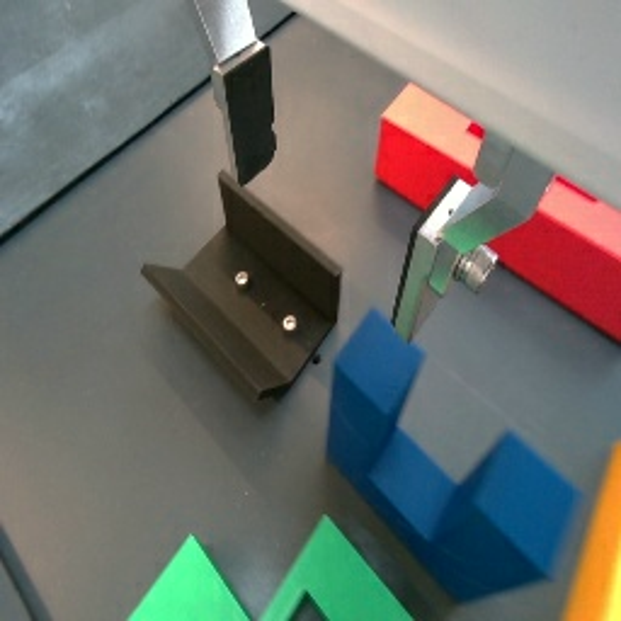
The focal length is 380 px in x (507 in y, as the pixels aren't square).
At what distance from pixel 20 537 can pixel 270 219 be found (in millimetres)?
222

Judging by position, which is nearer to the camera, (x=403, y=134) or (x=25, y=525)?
(x=25, y=525)

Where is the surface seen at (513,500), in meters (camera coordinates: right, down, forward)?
(0.080, 0.055, 0.143)

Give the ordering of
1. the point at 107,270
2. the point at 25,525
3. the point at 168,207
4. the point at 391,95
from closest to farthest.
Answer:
the point at 25,525
the point at 107,270
the point at 168,207
the point at 391,95

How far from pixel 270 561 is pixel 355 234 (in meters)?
0.207

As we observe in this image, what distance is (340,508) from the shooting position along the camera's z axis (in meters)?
0.238

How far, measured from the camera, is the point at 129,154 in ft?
1.268

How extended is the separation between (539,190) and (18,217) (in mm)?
406

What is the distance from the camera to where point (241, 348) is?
0.264 m

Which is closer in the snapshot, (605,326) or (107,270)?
(605,326)

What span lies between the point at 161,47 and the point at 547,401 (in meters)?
0.443

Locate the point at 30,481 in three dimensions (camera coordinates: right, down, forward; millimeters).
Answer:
(-181, 85, 248)

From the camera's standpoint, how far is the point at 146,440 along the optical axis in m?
0.258

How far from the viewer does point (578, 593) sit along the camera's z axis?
0.210 metres

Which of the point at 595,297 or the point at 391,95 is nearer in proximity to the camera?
the point at 595,297

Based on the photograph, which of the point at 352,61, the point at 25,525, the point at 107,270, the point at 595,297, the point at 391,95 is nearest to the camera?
the point at 25,525

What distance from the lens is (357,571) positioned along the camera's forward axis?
196 millimetres

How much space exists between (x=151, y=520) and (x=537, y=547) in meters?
0.210

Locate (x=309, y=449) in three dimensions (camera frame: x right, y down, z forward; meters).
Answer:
(0.004, 0.070, 0.254)

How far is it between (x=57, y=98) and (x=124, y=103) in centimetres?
6.0

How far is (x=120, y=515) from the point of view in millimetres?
238

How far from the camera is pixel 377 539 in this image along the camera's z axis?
0.230 m

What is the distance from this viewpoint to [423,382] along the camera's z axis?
0.273m
